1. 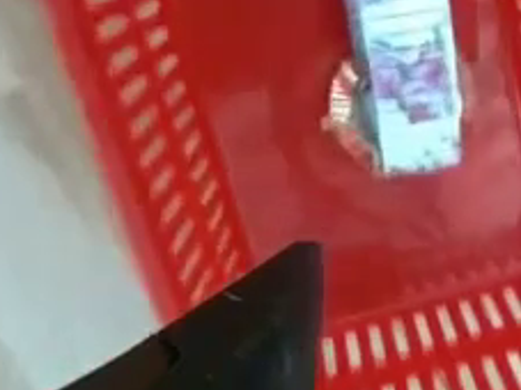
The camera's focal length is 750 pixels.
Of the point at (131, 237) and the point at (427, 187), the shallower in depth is the point at (131, 237).
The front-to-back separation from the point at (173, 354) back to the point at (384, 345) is 0.143 meters.
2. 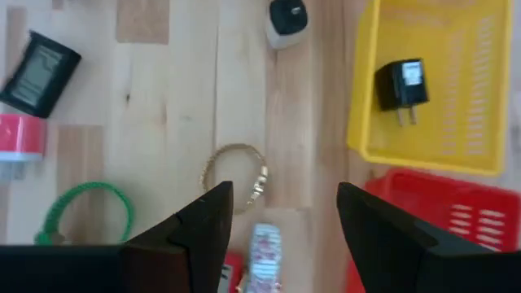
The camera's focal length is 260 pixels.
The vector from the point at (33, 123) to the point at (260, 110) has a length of 0.183 meters.
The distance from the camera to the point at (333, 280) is 0.238 meters.
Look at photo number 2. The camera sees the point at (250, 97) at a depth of 0.240 meters.
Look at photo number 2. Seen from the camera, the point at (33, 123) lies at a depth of 0.207 meters.
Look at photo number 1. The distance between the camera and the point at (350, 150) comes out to 0.207 meters.
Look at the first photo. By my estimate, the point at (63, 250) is 0.226 meters from the camera.
